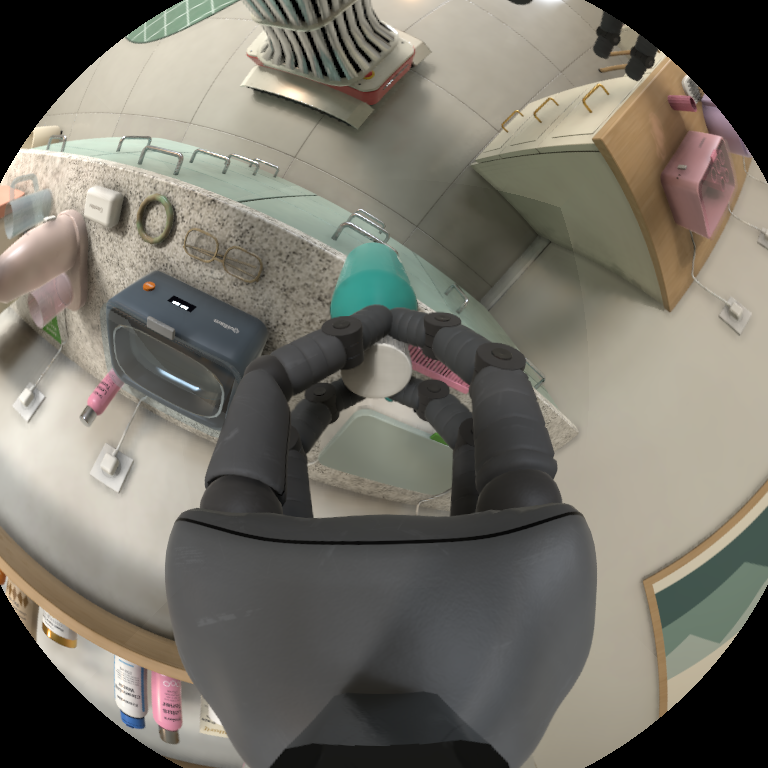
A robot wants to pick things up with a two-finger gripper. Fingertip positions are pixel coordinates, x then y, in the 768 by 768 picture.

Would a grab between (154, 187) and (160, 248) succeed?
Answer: Yes

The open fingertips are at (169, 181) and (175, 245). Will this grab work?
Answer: No

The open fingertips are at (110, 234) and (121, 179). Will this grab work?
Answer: Yes

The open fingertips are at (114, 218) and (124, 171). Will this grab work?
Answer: No

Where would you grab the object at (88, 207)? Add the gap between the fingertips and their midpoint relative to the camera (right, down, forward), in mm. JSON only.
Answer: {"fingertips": [[100, 181], [113, 229]], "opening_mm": 90, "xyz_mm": [-404, -260, 152]}

